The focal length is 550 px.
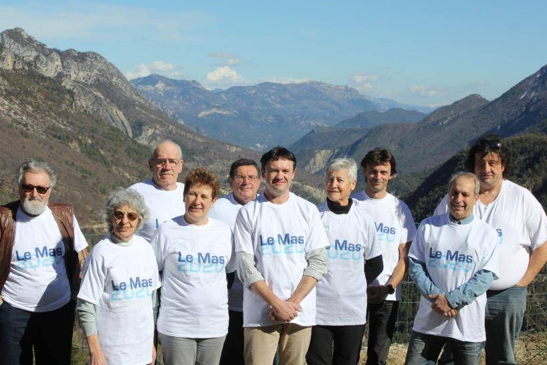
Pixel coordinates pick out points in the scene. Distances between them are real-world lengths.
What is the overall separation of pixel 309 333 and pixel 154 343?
1.09 meters

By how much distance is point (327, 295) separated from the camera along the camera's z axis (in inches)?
158

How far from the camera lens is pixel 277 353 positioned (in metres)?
4.32

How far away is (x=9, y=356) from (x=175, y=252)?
135 cm

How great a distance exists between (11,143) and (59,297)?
179 ft

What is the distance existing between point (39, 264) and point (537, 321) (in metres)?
6.35

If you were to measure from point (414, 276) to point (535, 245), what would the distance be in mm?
979

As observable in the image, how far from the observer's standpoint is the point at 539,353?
5696 millimetres

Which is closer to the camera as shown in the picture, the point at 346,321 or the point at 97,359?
the point at 97,359

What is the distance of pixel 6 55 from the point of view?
76.6 metres

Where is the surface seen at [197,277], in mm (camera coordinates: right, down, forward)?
(-501, 629, 3635)

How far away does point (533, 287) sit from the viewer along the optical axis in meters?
6.72

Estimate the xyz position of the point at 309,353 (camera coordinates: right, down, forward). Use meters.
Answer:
(0.26, 1.22, 3.96)

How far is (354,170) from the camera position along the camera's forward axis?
4.17m

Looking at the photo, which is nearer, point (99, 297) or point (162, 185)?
point (99, 297)

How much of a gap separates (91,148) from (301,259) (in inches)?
2969

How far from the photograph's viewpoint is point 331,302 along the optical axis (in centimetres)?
399

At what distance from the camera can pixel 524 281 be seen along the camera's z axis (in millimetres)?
4065

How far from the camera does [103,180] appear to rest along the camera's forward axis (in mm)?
63311

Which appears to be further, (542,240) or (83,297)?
(542,240)

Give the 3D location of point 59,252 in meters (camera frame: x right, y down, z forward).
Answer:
(-1.49, 0.48, 3.81)
